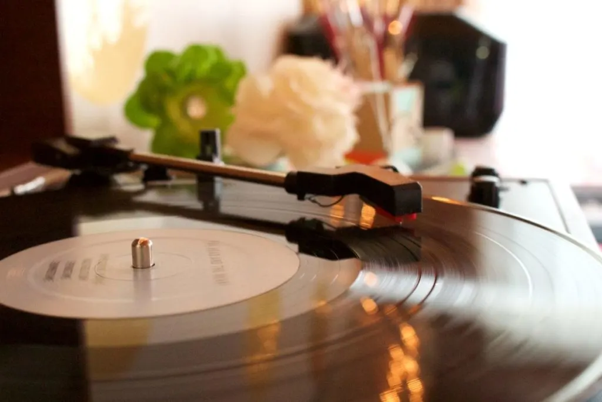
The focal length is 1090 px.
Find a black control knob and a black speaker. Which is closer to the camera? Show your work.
Black control knob: at (485, 186), depth: about 58.6 cm
Black speaker: at (457, 73), depth: about 117.3 cm
Compare the depths: 58.6 < 117.3
Answer: black control knob
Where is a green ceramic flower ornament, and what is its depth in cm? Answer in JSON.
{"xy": [184, 97], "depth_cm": 73.5}
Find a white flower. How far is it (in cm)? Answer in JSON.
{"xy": [295, 115], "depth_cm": 72.4}
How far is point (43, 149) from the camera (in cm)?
64.6
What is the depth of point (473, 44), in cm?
116.6
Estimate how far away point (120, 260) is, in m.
0.500
